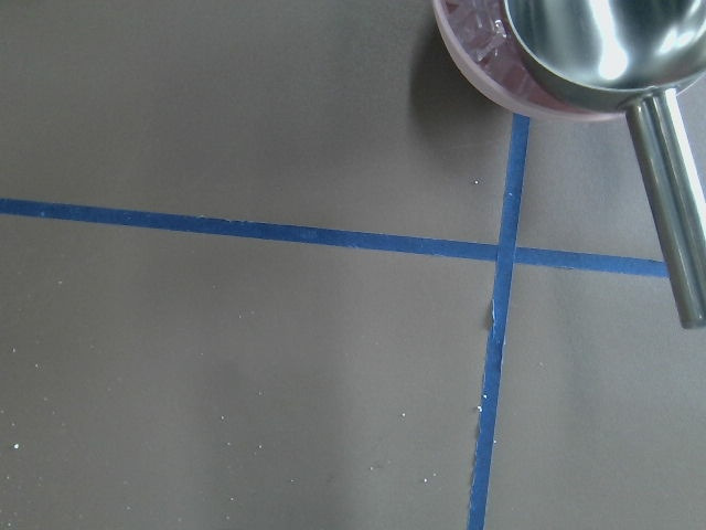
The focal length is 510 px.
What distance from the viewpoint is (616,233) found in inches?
11.99

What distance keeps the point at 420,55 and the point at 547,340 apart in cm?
18.8

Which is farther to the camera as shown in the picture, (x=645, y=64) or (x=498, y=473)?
(x=498, y=473)

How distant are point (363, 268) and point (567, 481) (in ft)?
0.591

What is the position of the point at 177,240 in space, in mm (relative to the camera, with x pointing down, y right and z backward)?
(-14, -110, -316)

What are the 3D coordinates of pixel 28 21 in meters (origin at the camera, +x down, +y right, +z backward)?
(-0.150, -0.203, -0.315)

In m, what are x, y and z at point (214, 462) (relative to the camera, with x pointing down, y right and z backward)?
(0.125, -0.088, -0.320)

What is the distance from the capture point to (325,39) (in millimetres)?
308

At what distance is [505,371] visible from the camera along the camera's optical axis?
310 mm

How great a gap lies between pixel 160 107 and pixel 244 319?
14.0 cm

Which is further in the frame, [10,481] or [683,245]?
[10,481]

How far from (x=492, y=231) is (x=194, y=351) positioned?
0.648 ft

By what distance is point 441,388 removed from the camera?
312 millimetres

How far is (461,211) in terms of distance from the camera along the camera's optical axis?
0.308 m

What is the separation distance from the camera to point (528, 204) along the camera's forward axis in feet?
1.004

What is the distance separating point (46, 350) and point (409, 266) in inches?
9.24

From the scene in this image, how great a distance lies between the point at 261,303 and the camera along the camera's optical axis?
1.034 feet

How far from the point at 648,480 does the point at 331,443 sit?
0.637ft

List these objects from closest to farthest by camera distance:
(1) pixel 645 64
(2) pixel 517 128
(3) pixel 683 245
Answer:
(3) pixel 683 245, (1) pixel 645 64, (2) pixel 517 128

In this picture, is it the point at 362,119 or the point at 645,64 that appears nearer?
the point at 645,64

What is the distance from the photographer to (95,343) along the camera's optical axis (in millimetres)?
321

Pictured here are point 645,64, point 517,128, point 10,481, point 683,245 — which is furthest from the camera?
point 10,481

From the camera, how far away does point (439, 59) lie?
30.5 centimetres
